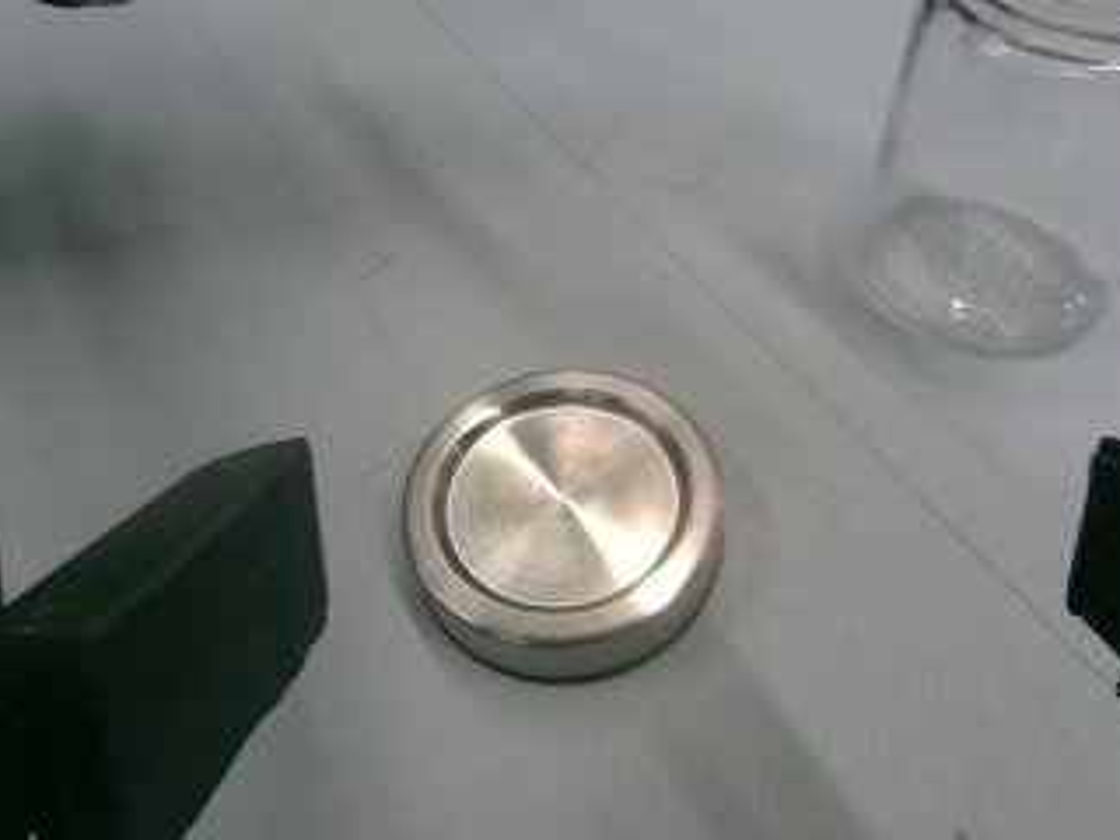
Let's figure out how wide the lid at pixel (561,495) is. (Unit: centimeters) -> roughly 6.8 cm
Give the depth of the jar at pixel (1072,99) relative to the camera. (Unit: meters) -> roughly 0.171 m
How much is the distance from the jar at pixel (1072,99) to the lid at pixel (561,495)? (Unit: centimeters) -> roughly 14.6 cm
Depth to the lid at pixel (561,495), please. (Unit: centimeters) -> roughly 17.1 cm
